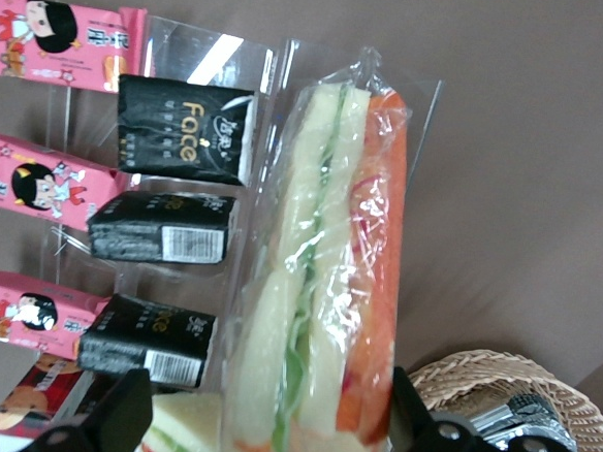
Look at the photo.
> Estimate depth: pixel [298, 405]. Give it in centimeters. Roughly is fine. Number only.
13
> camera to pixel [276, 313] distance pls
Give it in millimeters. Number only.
133
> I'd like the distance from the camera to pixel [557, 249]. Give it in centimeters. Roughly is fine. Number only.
38
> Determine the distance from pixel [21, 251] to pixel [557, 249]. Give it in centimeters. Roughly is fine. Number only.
50
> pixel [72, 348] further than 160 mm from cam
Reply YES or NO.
YES.
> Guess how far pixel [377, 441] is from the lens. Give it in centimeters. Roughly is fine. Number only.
13
